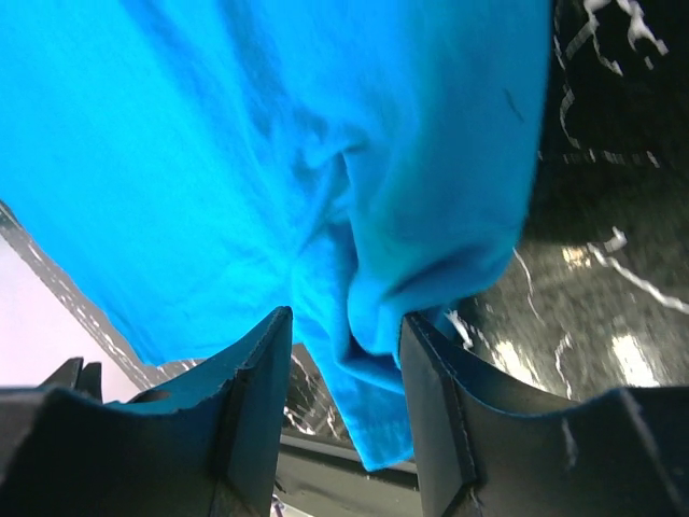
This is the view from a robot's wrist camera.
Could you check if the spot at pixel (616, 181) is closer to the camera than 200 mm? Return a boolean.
true
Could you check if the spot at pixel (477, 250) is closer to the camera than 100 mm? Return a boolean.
false
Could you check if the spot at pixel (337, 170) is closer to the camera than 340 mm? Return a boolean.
true
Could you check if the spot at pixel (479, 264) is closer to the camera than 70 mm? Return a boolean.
false
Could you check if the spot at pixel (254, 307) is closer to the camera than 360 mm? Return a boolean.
true
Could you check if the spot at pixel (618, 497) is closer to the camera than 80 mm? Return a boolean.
true
